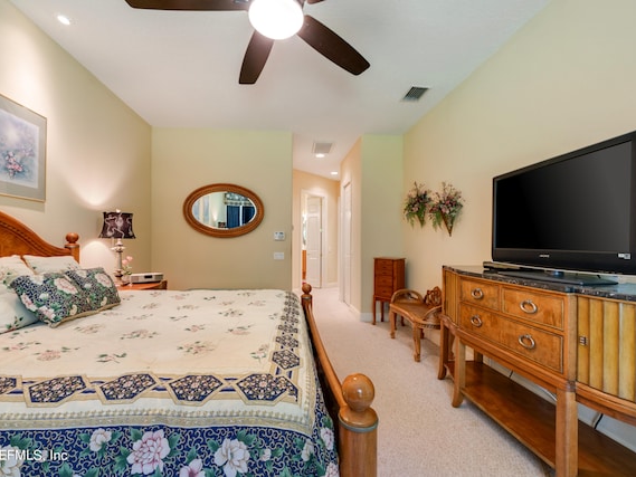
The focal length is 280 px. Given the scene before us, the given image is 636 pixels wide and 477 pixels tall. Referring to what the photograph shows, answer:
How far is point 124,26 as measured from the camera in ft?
6.44

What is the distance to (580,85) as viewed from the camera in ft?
5.82

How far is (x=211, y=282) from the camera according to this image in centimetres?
381

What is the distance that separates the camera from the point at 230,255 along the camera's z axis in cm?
384

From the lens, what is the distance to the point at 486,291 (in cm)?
176

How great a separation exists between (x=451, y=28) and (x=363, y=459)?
268cm

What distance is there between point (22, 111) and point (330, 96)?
2.57 metres

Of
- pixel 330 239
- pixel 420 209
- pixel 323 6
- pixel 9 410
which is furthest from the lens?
pixel 330 239

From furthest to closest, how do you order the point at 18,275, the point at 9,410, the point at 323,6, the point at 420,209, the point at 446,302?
the point at 420,209
the point at 446,302
the point at 323,6
the point at 18,275
the point at 9,410

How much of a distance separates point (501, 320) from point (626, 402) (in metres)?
0.57

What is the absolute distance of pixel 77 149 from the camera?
7.74ft

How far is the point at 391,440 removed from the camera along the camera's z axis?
1720 millimetres

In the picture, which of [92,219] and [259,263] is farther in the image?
[259,263]

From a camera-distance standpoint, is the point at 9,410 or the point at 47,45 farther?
the point at 47,45

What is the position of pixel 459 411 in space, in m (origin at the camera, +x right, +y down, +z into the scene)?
(0.99, 1.22, 2.03)

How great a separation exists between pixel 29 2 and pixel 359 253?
399 cm

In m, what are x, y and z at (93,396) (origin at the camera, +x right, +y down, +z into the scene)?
(-0.64, 0.45, 0.75)

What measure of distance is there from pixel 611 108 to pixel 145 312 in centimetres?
290

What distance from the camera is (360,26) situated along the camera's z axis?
2.06m

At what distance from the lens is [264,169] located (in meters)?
3.89

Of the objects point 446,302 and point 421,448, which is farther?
point 446,302

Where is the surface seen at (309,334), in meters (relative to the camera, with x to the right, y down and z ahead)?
(-0.07, 0.63, 1.81)

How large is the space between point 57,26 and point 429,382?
4.06 metres
